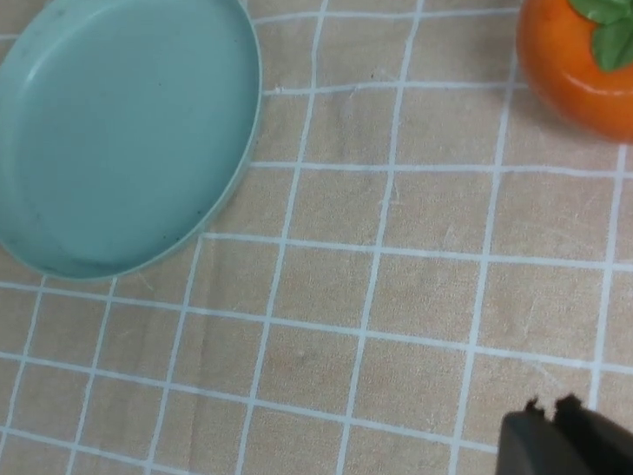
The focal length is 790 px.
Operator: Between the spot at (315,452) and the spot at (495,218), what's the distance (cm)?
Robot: 13.1 cm
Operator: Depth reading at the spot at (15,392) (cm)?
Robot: 42.3 cm
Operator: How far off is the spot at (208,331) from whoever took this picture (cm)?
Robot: 38.9 cm
